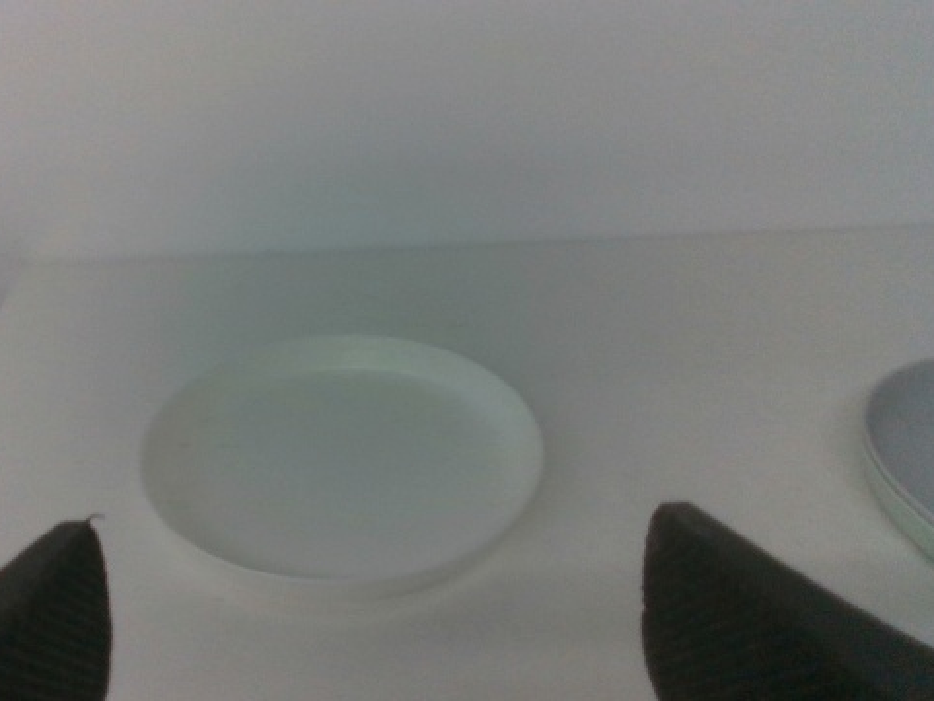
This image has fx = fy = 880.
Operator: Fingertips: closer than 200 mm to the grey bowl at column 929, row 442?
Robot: No.
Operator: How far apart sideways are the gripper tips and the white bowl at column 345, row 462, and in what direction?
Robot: Something like 5 mm left.
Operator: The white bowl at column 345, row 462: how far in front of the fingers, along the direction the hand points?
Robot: The white bowl at column 345, row 462: 280 mm.
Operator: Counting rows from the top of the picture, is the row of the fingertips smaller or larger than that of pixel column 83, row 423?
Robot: The row number is larger for the fingertips.
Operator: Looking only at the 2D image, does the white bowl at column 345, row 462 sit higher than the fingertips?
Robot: Yes.
